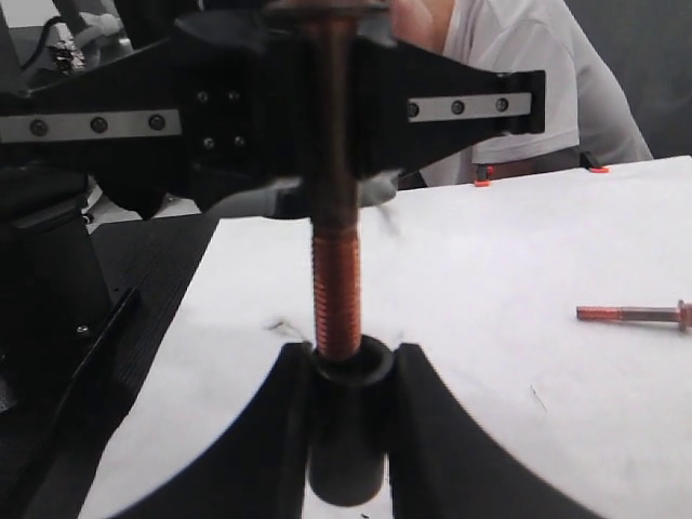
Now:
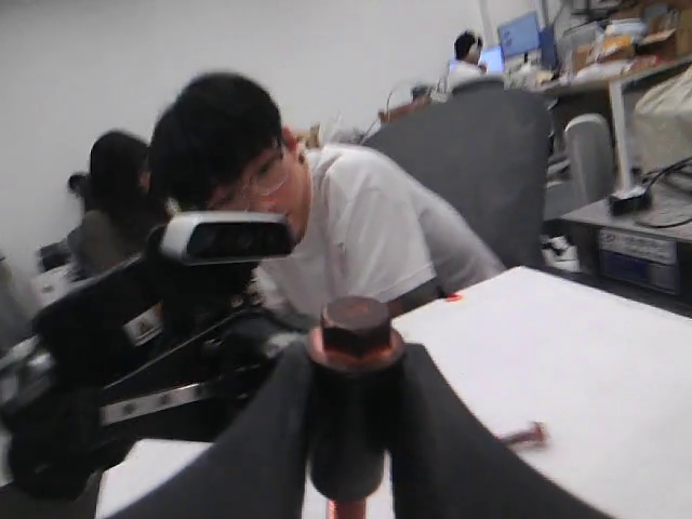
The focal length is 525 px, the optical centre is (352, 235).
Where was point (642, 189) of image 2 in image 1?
out of view
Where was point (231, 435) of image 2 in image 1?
on the gripper
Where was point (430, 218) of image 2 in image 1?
[589, 81]
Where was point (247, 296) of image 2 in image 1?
moved
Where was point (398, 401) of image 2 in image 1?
on the gripper
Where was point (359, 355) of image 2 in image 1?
moved
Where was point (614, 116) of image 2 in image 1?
out of view
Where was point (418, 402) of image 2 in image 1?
on the gripper
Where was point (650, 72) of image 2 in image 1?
out of view
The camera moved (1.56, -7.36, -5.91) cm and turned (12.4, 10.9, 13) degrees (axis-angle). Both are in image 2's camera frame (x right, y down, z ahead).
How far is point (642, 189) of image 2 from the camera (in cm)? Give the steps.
Match in image 1: out of view, so can't triangulate
Estimated depth ≈ 75.0 cm
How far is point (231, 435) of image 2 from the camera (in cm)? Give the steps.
Match in image 1: it moves with the camera, so can't triangulate
Estimated depth ≈ 7.6 cm
